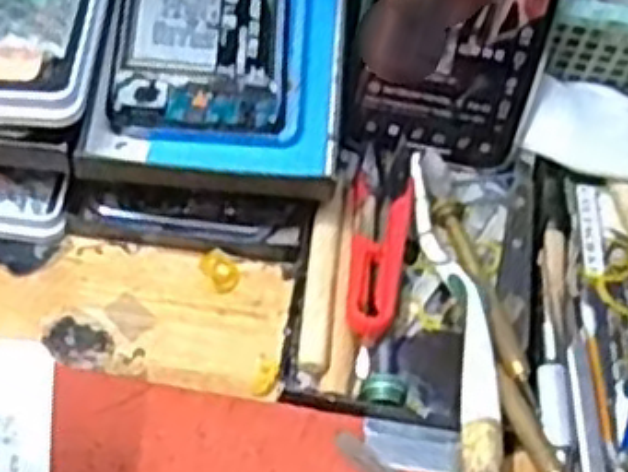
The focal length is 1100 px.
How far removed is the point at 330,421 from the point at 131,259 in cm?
11.0

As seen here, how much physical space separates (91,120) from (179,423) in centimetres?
12.7

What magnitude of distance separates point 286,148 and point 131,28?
8.3 centimetres

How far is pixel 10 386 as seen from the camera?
32.7cm

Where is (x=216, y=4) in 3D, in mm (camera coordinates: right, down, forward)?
(-41, -97, 465)

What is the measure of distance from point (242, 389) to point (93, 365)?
0.192 ft

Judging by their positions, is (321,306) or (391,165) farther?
(391,165)

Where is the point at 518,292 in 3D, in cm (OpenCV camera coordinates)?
(8.1, 2.3, 44.3)

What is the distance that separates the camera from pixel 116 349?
16.68 inches

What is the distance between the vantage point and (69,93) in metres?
0.405

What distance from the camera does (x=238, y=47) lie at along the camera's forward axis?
45.4 centimetres

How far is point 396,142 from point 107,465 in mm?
187

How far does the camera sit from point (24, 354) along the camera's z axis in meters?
0.331

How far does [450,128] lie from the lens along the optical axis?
1.569ft

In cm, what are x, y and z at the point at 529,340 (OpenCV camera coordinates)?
(8.2, 4.0, 42.5)

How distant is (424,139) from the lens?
18.90 inches

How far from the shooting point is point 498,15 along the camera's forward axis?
447 mm

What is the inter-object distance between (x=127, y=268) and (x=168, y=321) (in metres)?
0.031

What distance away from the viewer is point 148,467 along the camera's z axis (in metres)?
0.389
